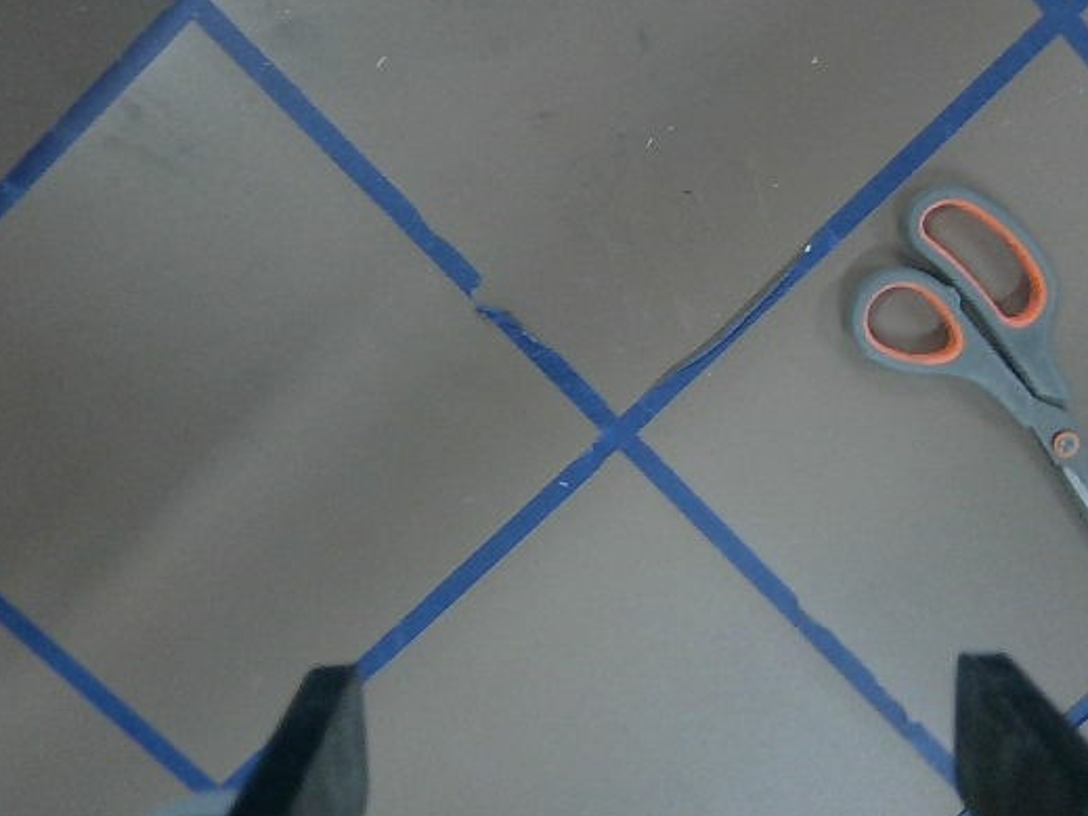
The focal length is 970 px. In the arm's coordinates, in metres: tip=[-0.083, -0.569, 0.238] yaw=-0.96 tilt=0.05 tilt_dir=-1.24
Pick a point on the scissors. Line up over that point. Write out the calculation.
Scissors: pixel (1019, 370)
Spot straight below the gripper: (589, 402)
Offset right in the picture: about 0.175 m
Offset up in the picture: about 0.009 m
Picture right, in the arm's axes = (cos(yaw), sin(yaw)) = (cos(-0.96), sin(-0.96)) = (0.574, -0.819)
Picture up, in the arm's axes = (-sin(yaw), cos(yaw)) = (0.819, 0.574)
Move = offset right * picture right + offset up * picture up = 0.175 * (0.574, -0.819) + 0.009 * (0.819, 0.574) = (0.108, -0.138) m
Goal = tip + move = (-0.083, -0.569) + (0.108, -0.138) = (0.025, -0.707) m
Length of the move = sqrt(0.108^2 + (-0.138)^2) = 0.175 m
Lined up before moving (within 0.02 m)? 0.175 >= 0.02, so no
